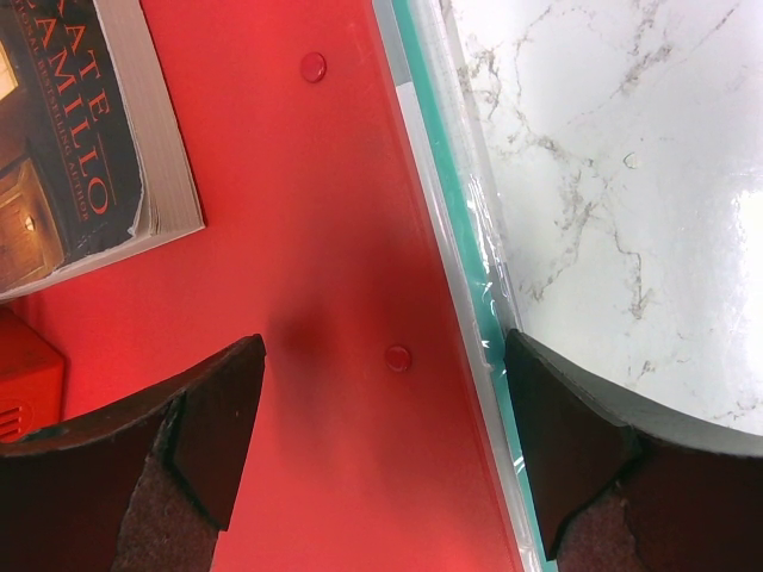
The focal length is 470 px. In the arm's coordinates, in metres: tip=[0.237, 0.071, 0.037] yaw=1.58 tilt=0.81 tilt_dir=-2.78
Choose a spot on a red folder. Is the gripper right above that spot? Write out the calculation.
Red folder: at (335, 238)
Going straight down, the gripper lands at: (384, 345)
Error right in the picture: about -0.016 m
Error up in the picture: about 0.034 m
Picture right, in the arm's axes = (cos(yaw), sin(yaw)) = (cos(1.58), sin(1.58)) = (-0.009, 1.000)
Picture up, in the arm's axes = (-sin(yaw), cos(yaw)) = (-1.000, -0.009)
Move = error right * picture right + error up * picture up = -0.016 * (-0.009, 1.000) + 0.034 * (-1.000, -0.009) = (-0.034, -0.016) m
New position = tip + move = (0.237, 0.071) + (-0.034, -0.016) = (0.203, 0.055) m
Length of the move = sqrt((-0.034)^2 + (-0.016)^2) = 0.038 m
Lined up (within 0.02 m)? 0.038 >= 0.02, so no
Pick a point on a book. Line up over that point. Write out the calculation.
Book: at (72, 132)
Going straight down, the gripper lands at: (384, 345)
Error right in the picture: about -0.105 m
Error up in the picture: about 0.071 m
Picture right, in the arm's axes = (cos(yaw), sin(yaw)) = (cos(1.58), sin(1.58)) = (-0.009, 1.000)
Picture up, in the arm's axes = (-sin(yaw), cos(yaw)) = (-1.000, -0.009)
Move = error right * picture right + error up * picture up = -0.105 * (-0.009, 1.000) + 0.071 * (-1.000, -0.009) = (-0.070, -0.106) m
New position = tip + move = (0.237, 0.071) + (-0.070, -0.106) = (0.167, -0.035) m
Length of the move = sqrt((-0.070)^2 + (-0.106)^2) = 0.127 m
Already lined up (within 0.02 m)? 0.127 >= 0.02, so no
